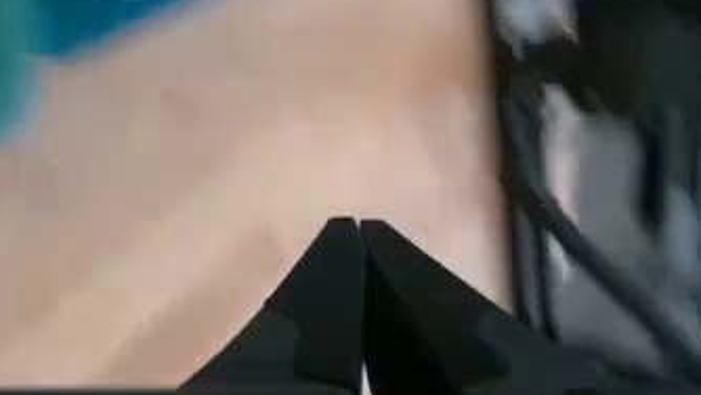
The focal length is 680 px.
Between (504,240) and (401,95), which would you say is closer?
(401,95)

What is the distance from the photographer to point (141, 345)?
0.361m

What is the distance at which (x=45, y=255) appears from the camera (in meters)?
0.300

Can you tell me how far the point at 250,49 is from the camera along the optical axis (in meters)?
0.371

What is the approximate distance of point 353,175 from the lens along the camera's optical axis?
0.481 m

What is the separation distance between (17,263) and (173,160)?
0.091 m

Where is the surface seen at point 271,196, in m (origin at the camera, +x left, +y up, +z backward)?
(0.049, 0.001, -0.415)

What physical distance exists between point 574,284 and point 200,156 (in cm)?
65.2

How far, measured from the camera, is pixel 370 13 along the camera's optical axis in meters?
0.451

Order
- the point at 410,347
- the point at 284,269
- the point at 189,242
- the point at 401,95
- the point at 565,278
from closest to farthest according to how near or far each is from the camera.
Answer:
1. the point at 410,347
2. the point at 189,242
3. the point at 284,269
4. the point at 401,95
5. the point at 565,278

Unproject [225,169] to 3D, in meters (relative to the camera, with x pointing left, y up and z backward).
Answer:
(0.071, 0.016, -0.378)

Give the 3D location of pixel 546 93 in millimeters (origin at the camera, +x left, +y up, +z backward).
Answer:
(-179, 97, -634)

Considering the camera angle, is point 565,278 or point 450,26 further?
point 565,278

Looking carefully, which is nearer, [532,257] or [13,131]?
[13,131]

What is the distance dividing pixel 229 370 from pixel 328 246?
0.117 ft

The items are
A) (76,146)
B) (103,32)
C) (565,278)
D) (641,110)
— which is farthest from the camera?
(565,278)

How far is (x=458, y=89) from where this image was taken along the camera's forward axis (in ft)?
1.881

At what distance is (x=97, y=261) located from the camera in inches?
12.79

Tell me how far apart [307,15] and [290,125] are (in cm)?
6.7

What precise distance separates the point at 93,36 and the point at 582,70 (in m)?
0.457

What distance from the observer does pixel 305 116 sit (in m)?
0.423

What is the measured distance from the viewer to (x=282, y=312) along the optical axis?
7.5 cm

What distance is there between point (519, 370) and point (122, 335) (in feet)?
1.048
